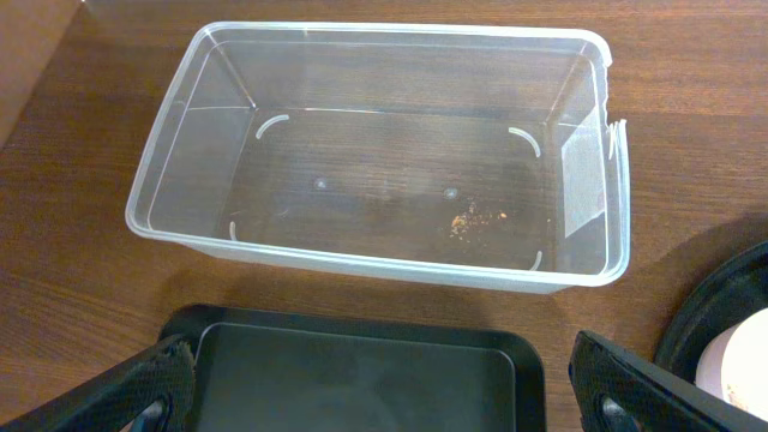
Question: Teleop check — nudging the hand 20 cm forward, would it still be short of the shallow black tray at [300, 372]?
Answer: No

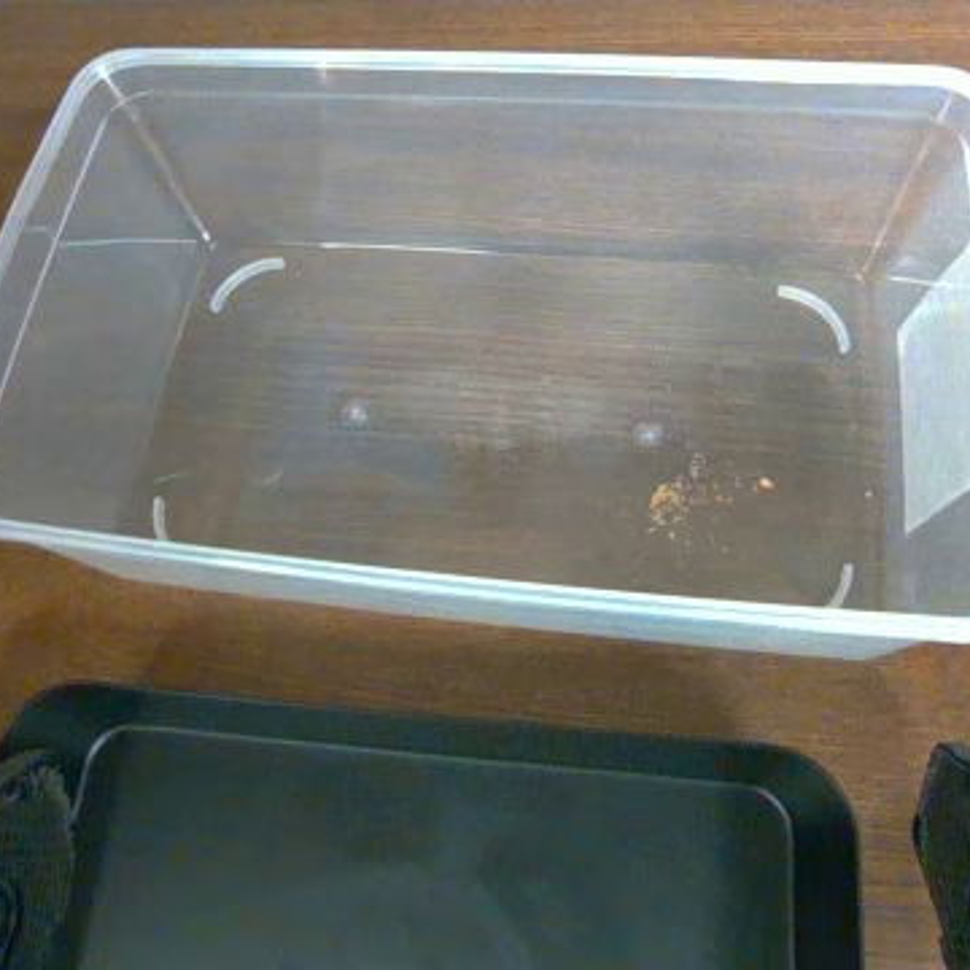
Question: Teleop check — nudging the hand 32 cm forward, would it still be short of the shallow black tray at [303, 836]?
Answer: No

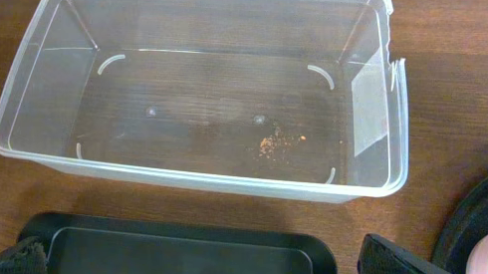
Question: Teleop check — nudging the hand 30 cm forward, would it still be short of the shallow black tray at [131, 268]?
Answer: No

